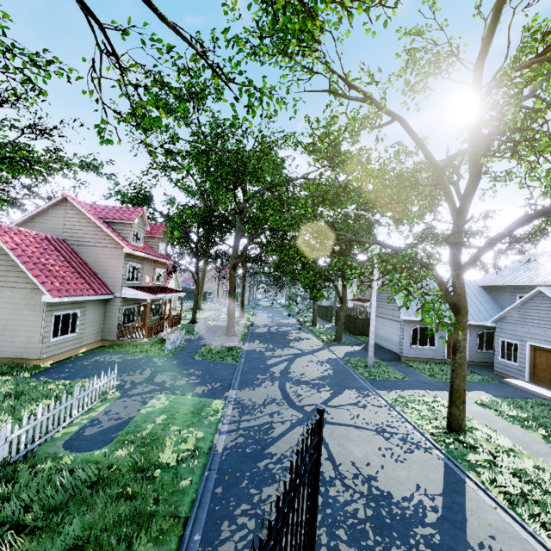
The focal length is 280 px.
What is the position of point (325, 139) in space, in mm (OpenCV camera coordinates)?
(3164, -8722, 17609)

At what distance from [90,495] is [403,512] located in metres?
6.80

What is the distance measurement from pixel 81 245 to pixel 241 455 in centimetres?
1711

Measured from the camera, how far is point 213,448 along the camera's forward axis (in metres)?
7.85

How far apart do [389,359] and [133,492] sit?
59.3ft

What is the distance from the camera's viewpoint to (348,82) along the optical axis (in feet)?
26.9

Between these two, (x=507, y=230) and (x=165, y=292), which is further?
(x=165, y=292)

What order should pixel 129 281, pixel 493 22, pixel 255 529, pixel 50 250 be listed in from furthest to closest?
pixel 129 281 > pixel 50 250 > pixel 493 22 > pixel 255 529

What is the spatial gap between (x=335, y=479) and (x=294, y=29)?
37.7 feet

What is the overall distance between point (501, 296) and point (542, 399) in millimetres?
9870

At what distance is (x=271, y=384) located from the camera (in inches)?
533

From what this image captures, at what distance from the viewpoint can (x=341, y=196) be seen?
17391mm

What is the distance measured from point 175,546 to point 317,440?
3.46 m

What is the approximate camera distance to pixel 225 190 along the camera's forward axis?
20031 millimetres

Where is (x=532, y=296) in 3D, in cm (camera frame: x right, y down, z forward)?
(1471, 121, 1577)

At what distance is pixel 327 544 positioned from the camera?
517 cm

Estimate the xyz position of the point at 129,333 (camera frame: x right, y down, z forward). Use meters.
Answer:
(-9.55, 3.80, 18.03)

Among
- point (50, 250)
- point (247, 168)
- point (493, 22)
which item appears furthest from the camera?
point (247, 168)

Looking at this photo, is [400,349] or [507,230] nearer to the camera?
[507,230]

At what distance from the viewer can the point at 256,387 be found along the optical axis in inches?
510

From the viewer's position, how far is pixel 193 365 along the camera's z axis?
15.3 metres

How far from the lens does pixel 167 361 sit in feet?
51.5

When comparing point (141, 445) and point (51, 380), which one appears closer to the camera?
point (141, 445)
